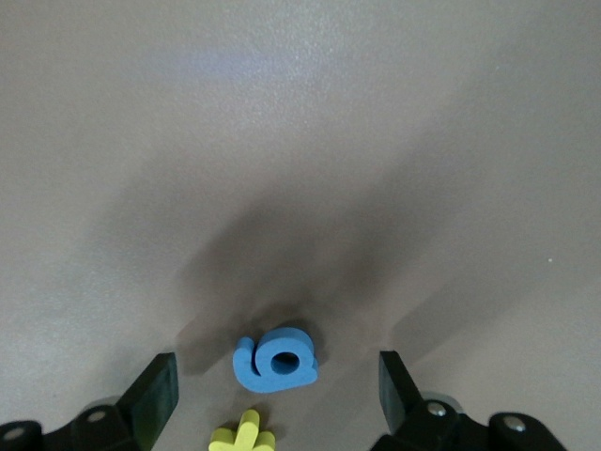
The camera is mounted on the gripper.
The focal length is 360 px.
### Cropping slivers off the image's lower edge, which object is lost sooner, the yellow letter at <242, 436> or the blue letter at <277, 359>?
The yellow letter.

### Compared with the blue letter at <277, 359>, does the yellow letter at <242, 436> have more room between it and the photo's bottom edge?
No.

